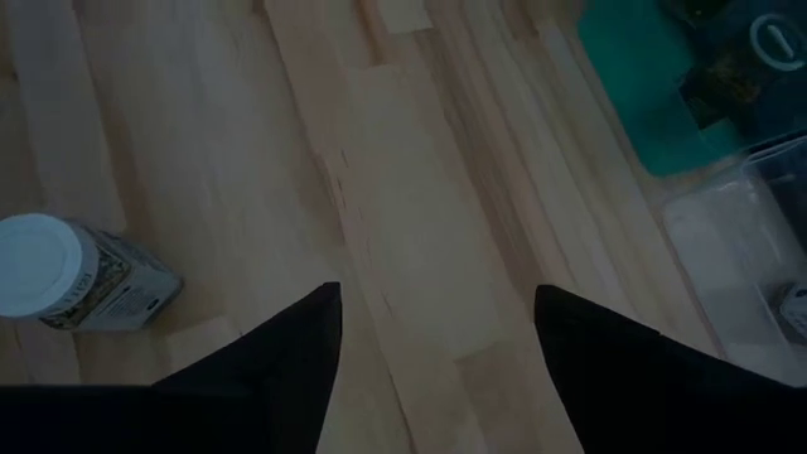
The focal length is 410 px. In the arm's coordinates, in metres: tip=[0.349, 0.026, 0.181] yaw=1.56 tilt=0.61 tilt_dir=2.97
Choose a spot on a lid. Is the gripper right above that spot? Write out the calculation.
Lid: pixel (48, 252)
Where the gripper would land: (390, 320)
Error right in the picture: about -0.156 m
Error up in the picture: about 0.024 m
Picture right, in the arm's axes = (cos(yaw), sin(yaw)) = (cos(1.56), sin(1.56)) = (0.011, 1.000)
Picture up, in the arm's axes = (-sin(yaw), cos(yaw)) = (-1.000, 0.011)
Move = error right * picture right + error up * picture up = -0.156 * (0.011, 1.000) + 0.024 * (-1.000, 0.011) = (-0.026, -0.156) m
New position = tip + move = (0.349, 0.026) + (-0.026, -0.156) = (0.323, -0.130) m
Distance to move = sqrt((-0.026)^2 + (-0.156)^2) = 0.158 m
Lined up (within 0.02 m)? 0.158 >= 0.02, so no
